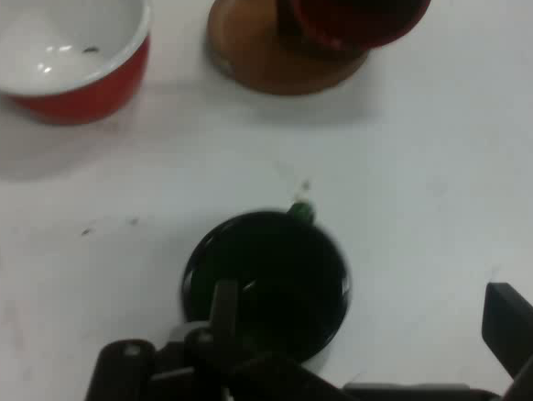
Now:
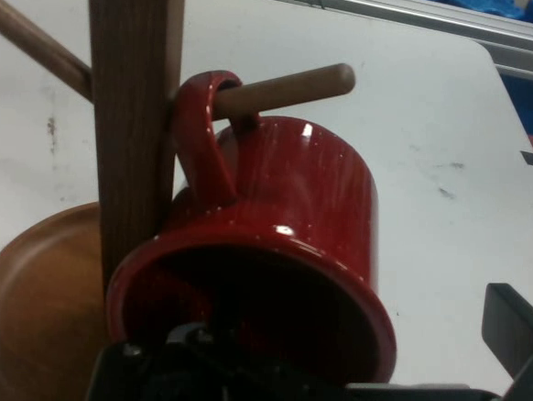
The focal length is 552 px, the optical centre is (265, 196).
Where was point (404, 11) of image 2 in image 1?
out of view
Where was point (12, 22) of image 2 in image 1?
out of view
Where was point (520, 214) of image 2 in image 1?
out of view
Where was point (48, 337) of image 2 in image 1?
[250, 42]
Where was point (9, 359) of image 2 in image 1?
[236, 54]
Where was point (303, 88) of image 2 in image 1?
out of view
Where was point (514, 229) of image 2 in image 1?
out of view
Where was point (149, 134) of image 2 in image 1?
out of view
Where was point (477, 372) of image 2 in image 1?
[505, 22]
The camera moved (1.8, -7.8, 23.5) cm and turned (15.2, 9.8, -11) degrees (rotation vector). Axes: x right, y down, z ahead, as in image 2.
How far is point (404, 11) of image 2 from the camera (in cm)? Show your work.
In image 1: out of view, so can't triangulate
Estimated depth ≈ 78.4 cm
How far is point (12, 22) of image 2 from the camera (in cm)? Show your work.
In image 1: out of view, so can't triangulate
Estimated depth ≈ 17.6 cm
